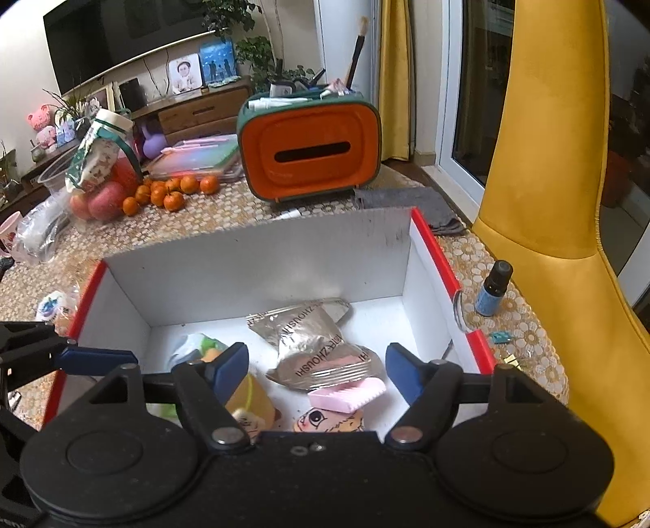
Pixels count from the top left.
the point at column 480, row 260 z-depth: 330 millimetres
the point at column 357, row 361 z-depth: 227 millimetres
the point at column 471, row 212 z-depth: 1182 millimetres
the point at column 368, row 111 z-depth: 345 millimetres
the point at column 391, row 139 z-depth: 1402 millimetres
